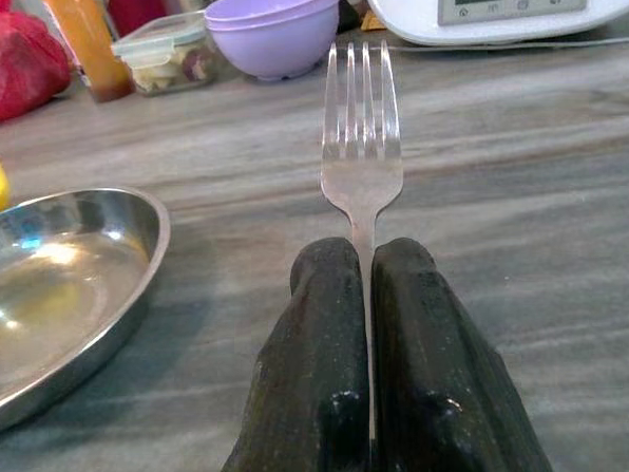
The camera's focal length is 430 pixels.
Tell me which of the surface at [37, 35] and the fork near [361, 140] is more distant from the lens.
The surface at [37, 35]

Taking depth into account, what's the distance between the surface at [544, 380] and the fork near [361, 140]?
9.8 centimetres

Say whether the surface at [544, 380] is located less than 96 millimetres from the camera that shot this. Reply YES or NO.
NO

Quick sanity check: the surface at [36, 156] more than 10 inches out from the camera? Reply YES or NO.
YES

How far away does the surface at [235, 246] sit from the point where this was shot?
23.0 centimetres

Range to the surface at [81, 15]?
46.4 centimetres

